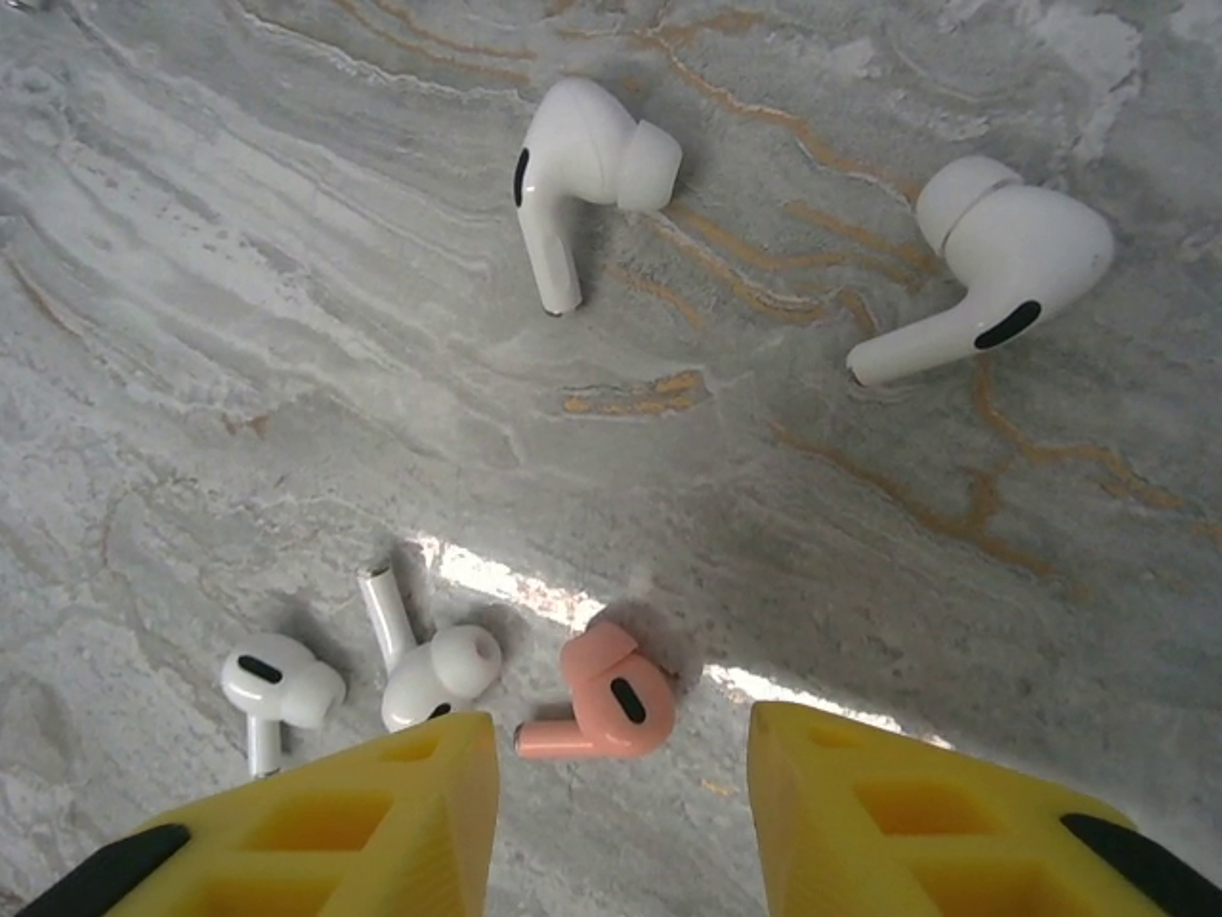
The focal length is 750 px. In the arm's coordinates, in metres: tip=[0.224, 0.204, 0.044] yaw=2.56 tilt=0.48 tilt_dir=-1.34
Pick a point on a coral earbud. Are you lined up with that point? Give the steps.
Coral earbud: pixel (621, 692)
Going straight down, the gripper lands at: (687, 654)
Gap right in the image ~ -0.009 m
Gap up in the image ~ -0.005 m
Image right, in the arm's axes = (cos(yaw), sin(yaw)) = (cos(2.56), sin(2.56)) = (-0.836, 0.549)
Image up, in the arm's axes = (-sin(yaw), cos(yaw)) = (-0.549, -0.836)
Move = gap right * image right + gap up * image up = -0.009 * (-0.836, 0.549) + (-0.005) * (-0.549, -0.836) = (0.010, -0.001) m
New position = tip + move = (0.224, 0.204) + (0.010, -0.001) = (0.234, 0.203) m
Length of the move = sqrt(0.010**2 + (-0.001)**2) = 0.010 m
Lined up (within 0.02 m)? 0.010 < 0.02, so yes
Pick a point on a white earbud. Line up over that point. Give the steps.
White earbud: pixel (1024, 247)
Going straight down, the gripper lands at: (687, 654)
Gap right in the image ~ 0.045 m
Gap up in the image ~ 0.059 m
Image right, in the arm's axes = (cos(yaw), sin(yaw)) = (cos(2.56), sin(2.56)) = (-0.836, 0.549)
Image up, in the arm's axes = (-sin(yaw), cos(yaw)) = (-0.549, -0.836)
Move = gap right * image right + gap up * image up = 0.045 * (-0.836, 0.549) + 0.059 * (-0.549, -0.836) = (-0.070, -0.025) m
New position = tip + move = (0.224, 0.204) + (-0.070, -0.025) = (0.154, 0.179) m
Length of the move = sqrt((-0.070)**2 + (-0.025)**2) = 0.074 m
Already lined up (within 0.02 m)? 0.074 >= 0.02, so no
